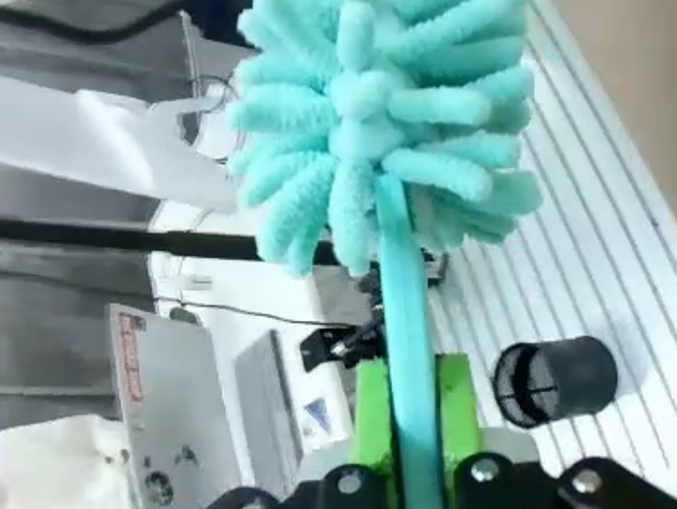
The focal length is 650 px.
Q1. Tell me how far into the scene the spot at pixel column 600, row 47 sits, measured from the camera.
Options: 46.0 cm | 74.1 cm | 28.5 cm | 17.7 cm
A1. 46.0 cm

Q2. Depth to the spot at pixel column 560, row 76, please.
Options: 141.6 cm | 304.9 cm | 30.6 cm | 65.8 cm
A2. 65.8 cm

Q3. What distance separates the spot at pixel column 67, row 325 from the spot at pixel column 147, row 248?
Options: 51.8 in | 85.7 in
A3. 85.7 in

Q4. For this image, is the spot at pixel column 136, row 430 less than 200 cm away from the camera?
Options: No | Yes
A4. Yes

